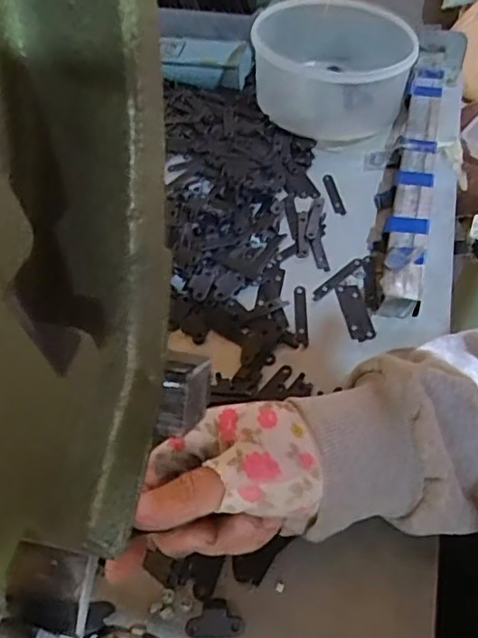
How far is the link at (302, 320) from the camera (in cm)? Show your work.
Edges: (299, 286), (302, 346)
Physical size ~ 4.4 cm
Apparent size = sqrt((302 - 299)**2 + (346 - 286)**2) = 60 px
Focal length ~ 580 px
Depth = focal length * physical size / apparent size = 580 * 4.4 / 60 = 42.5 cm
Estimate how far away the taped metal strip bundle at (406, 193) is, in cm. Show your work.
Edges: (423, 70), (396, 318)
Physical size ~ 21.6 cm
Apparent size = sqrt((423 - 396)**2 + (318 - 70)**2) = 249 px
Depth = focal length * physical size / apparent size = 580 * 21.6 / 249 = 50.3 cm
